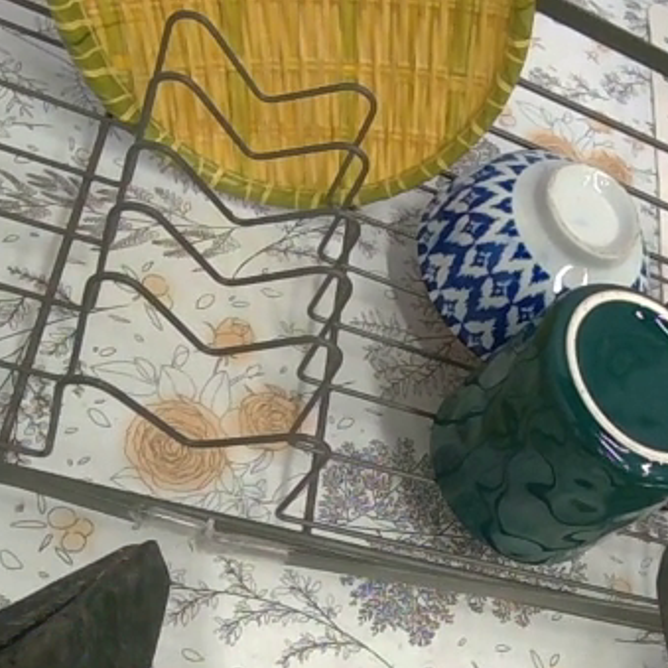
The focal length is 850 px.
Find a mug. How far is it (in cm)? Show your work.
Location: (578, 430)
Endpoints: (507, 347), (649, 511)
Size in pixels = sqrt((649 - 507)^2 + (511 - 347)^2) = 217 px
Actual size ≈ 7.8 cm
Distance = focal length * actual size / size in pixels = 850 * 7.8 / 217 = 30.6 cm
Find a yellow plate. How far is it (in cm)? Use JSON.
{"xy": [422, 36], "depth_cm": 32.8}
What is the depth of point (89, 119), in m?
0.37
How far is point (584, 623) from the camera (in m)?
0.39
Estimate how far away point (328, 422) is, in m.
0.37
